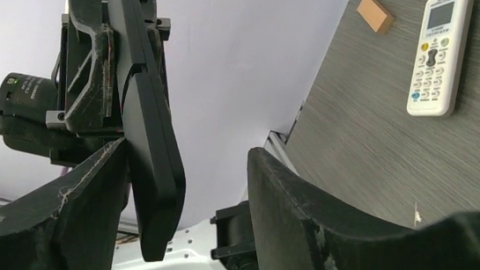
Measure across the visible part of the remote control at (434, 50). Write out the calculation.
Actual size ≈ 4.6 cm
Edges: (417, 47), (462, 55)
Size in pixels = sqrt((462 - 417)^2 + (55 - 47)^2) = 46 px
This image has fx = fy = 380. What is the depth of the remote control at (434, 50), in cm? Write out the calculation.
Depth = focal length * actual size / size in pixels = 380 * 4.6 / 46 = 38.0 cm
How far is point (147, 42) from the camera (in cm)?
15.8
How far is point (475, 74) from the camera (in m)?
0.358
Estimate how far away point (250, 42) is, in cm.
70.3
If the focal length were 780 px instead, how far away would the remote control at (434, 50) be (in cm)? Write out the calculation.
Depth = focal length * actual size / size in pixels = 780 * 4.6 / 46 = 78.0 cm
